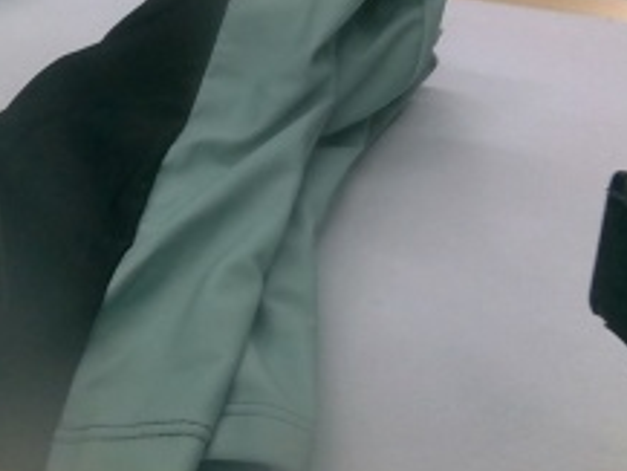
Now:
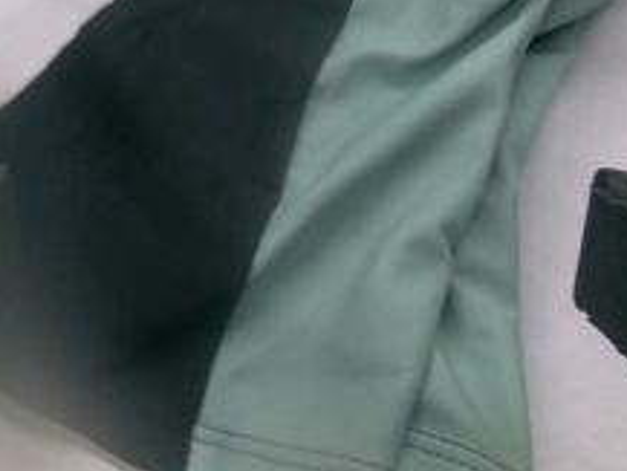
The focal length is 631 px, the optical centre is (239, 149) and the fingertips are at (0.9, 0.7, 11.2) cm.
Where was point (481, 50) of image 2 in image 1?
[282, 133]
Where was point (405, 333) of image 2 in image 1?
[225, 330]
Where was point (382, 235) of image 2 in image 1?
[209, 265]
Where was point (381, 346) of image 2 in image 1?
[206, 342]
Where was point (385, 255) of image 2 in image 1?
[211, 279]
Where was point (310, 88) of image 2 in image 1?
[159, 166]
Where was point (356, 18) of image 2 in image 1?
[196, 117]
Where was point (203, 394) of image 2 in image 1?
[64, 402]
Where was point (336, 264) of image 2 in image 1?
[175, 291]
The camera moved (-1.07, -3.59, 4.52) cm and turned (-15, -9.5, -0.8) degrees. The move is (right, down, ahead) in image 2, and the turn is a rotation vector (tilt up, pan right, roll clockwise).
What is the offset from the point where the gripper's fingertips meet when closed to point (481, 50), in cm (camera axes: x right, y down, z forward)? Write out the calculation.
Match in image 1: (282, 133)
Lens distortion: small
Corrected for the turn = (282, 133) rotated by (15, 9.5, 0.8) degrees = (396, -39)
Disparity in y = -39 − 50 = -89 px
Pixels from centre = -39 − 149 = -188 px
Depth = (focal length × move down − pixels from centre × move ahead) ÷ disparity = (631 × (-3.59) − (-188) × 4.52) ÷ (-89) = (-2265.29 − (-849.76)) ÷ (-89) = -1415.53 ÷ (-89) = 15.9 cm
Right of the camera = (x − centre x) × depth ÷ focal length = (481 − 239) × 15.9 ÷ 631 = 6.1 cm
Down from the camera = (y − centre y) × depth ÷ focal length = (50 − 149) × 15.9 ÷ 631 = -2.5 cm
Offset = (right, down, depth) − fingertips = (6.1, -2.5, 15.9) − (0.9, 0.7, 11.2) = (5.2, -3.2, 4.7) cm
Between the fingers? no
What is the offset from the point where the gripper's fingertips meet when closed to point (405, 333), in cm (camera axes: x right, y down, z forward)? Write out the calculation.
Match in image 1: (225, 330)
Lens distortion: small
Corrected for the turn = (225, 330) rotated by (15, 9.5, 0.8) degrees = (328, 161)
Disparity in y = 161 − 333 = -172 px
Pixels from centre = 161 − 149 = 12 px
Depth = (focal length × move down − pixels from centre × move ahead) ÷ disparity = (631 × (-3.59) − 12 × 4.52) ÷ (-172) = (-2265.29 − 54.24) ÷ (-172) = -2319.53 ÷ (-172) = 13.5 cm
Right of the camera = (x − centre x) × depth ÷ focal length = (405 − 239) × 13.5 ÷ 631 = 3.6 cm
Down from the camera = (y − centre y) × depth ÷ focal length = (333 − 149) × 13.5 ÷ 631 = 3.9 cm
Offset = (right, down, depth) − fingertips = (3.6, 3.9, 13.5) − (0.9, 0.7, 11.2) = (2.7, 3.2, 2.3) cm
Between the fingers? no
